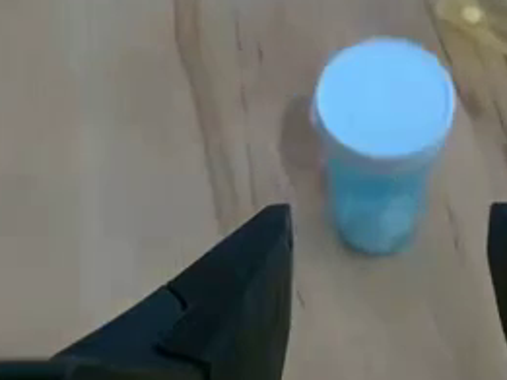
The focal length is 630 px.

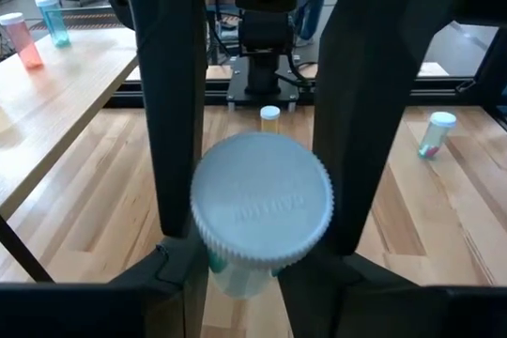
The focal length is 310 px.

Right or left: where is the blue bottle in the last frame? left
